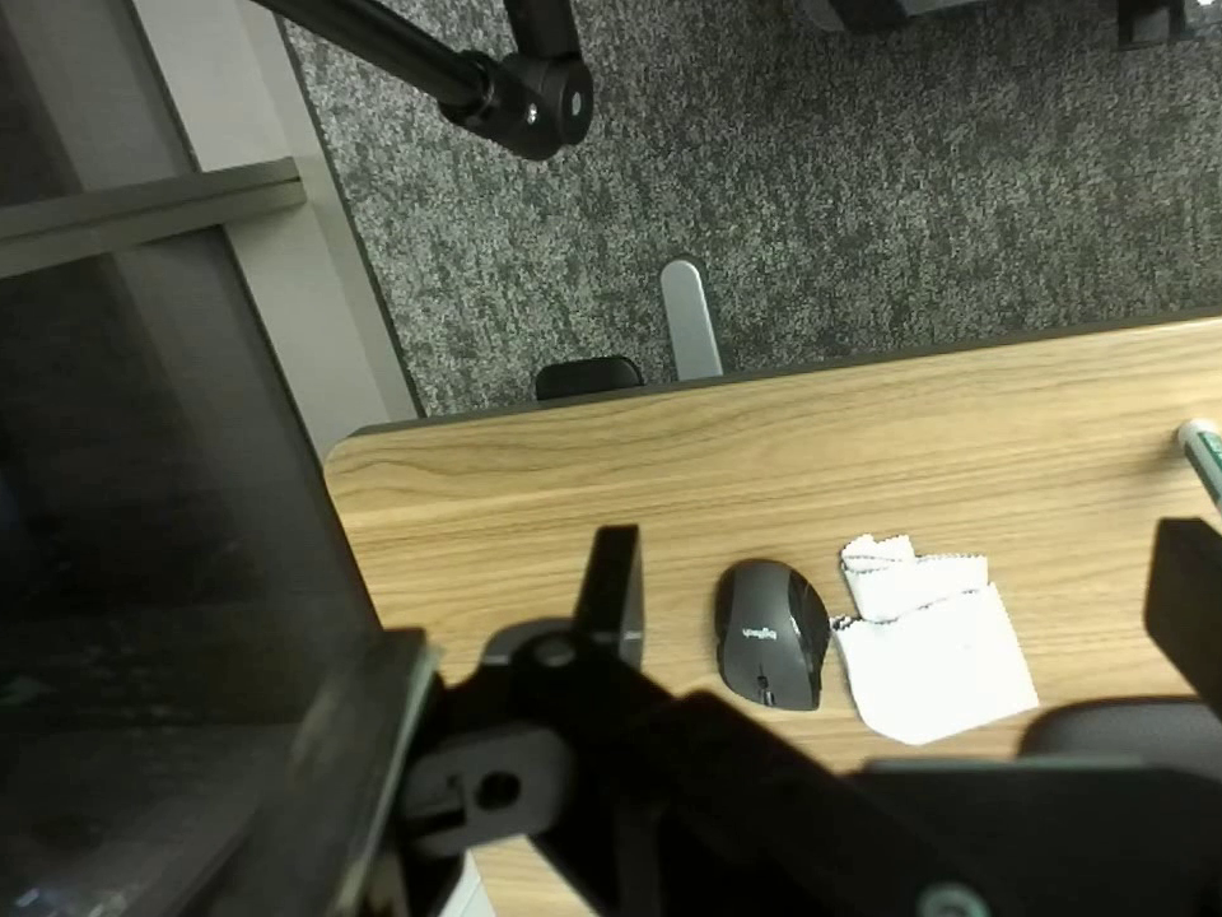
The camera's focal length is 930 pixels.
1. What width must the gripper clear to close on the white cloth @ [932, 653]?
101 mm
2. 150 mm wide hole, the mouse pass or not
Answer yes or no.
Yes
3. distance from camera to the mouse?
555 mm
